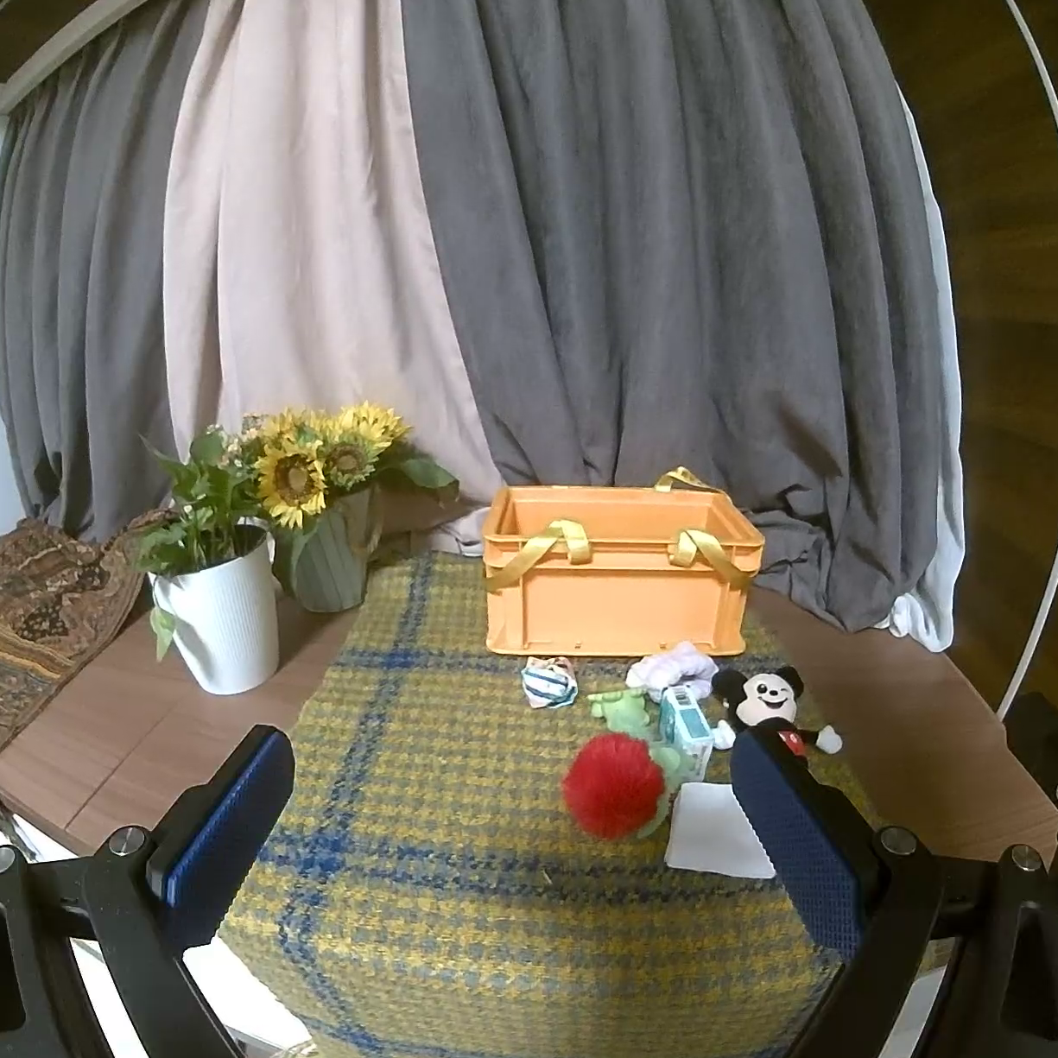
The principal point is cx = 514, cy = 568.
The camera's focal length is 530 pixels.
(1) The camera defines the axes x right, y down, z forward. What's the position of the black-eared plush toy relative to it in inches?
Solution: (8.8, 4.2, 16.6)
